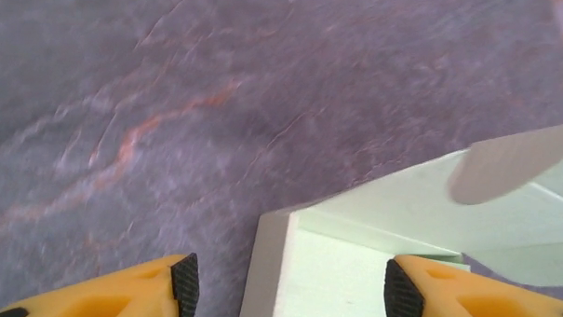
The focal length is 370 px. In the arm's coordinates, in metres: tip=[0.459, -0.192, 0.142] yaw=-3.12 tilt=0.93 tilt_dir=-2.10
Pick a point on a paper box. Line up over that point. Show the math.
Paper box: at (314, 293)
Going straight down, the gripper lands at: (160, 261)
Error right in the image ≈ 0.096 m
Error up in the image ≈ -0.021 m
Image right, in the arm's axes = (cos(yaw), sin(yaw)) = (cos(-3.12), sin(-3.12)) = (-1.000, -0.022)
Image up, in the arm's axes = (-sin(yaw), cos(yaw)) = (0.022, -1.000)
Move = error right * image right + error up * image up = 0.096 * (-1.000, -0.022) + (-0.021) * (0.022, -1.000) = (-0.096, 0.019) m
Goal = tip + move = (0.459, -0.192) + (-0.096, 0.019) = (0.363, -0.173) m
Length of the move = sqrt((-0.096)^2 + 0.019^2) = 0.098 m
Lined up already (within 0.02 m)? 0.098 >= 0.02, so no
